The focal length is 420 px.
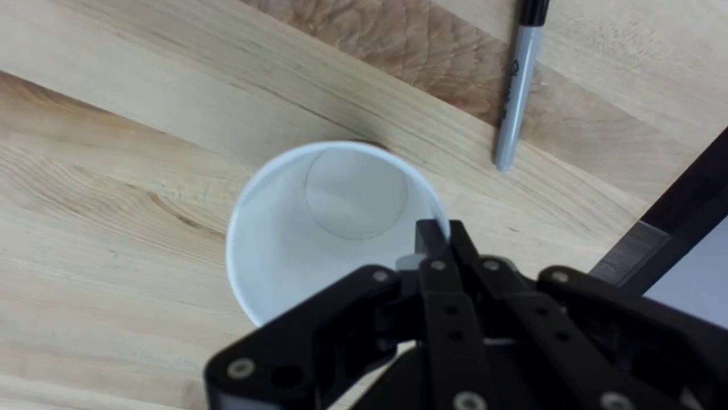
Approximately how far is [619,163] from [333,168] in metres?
0.189

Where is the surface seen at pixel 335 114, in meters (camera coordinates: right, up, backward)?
(-0.018, 0.054, -0.244)

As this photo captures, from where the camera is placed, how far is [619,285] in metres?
1.521

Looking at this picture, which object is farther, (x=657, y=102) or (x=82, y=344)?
(x=82, y=344)

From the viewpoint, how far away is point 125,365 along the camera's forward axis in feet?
1.140

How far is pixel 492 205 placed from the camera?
0.936 ft

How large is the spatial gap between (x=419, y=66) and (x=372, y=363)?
171 mm

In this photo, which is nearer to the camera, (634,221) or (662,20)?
(662,20)

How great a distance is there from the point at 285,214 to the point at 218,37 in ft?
0.324

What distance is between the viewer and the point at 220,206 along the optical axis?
0.895ft

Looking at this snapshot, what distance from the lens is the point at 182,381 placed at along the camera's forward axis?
362mm

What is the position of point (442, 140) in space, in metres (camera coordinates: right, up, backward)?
(0.047, 0.041, -0.257)

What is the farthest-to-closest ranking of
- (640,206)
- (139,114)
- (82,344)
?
(82,344) → (640,206) → (139,114)

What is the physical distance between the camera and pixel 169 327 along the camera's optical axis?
32.8cm

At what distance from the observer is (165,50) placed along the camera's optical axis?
21.9 cm

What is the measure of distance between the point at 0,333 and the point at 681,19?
1.656ft

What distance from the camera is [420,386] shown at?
83 millimetres

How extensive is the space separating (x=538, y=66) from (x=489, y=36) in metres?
0.035

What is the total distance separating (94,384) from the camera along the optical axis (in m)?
0.357

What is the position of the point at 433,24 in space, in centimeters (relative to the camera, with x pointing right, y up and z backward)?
(3.6, 9.7, -22.3)

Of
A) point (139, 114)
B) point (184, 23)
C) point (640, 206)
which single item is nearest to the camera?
point (184, 23)

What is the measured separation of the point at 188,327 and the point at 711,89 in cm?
39.4

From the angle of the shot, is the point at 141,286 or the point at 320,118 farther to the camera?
the point at 141,286
